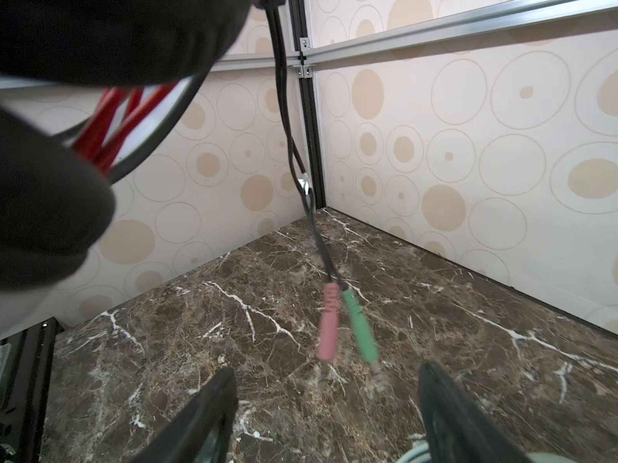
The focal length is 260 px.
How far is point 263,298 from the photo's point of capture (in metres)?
0.556

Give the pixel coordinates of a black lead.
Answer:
(296, 160)

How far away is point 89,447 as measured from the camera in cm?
37.2

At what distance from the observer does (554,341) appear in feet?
1.224

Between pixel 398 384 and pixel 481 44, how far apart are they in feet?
1.705

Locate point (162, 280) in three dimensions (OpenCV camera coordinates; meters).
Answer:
(-0.379, 0.119, 0.715)

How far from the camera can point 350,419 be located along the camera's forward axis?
0.339 metres

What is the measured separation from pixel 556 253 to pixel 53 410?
84.4 cm

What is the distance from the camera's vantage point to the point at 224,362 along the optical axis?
0.442 metres

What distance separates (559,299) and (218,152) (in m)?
0.800

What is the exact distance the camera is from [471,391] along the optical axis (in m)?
0.339

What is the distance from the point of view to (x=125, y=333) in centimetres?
53.5

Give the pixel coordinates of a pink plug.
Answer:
[328,324]

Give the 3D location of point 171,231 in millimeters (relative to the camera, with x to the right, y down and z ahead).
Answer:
(-345, -1, 690)

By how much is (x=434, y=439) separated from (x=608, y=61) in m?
0.489

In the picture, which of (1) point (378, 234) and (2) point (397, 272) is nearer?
(2) point (397, 272)

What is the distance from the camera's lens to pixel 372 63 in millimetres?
578

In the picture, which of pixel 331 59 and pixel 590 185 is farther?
pixel 331 59

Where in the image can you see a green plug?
[360, 324]

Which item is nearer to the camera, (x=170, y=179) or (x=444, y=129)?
(x=444, y=129)
